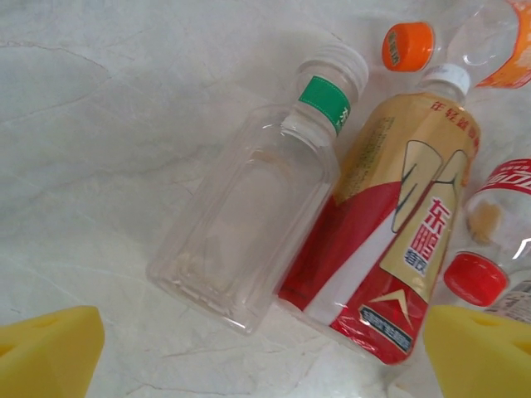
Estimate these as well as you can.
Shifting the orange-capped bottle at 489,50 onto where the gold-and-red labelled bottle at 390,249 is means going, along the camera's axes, 8.8 cm left, 12.0 cm down and 5.8 cm back.
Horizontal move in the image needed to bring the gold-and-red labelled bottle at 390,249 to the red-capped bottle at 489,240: right.
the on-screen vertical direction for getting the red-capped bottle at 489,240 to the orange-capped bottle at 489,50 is up
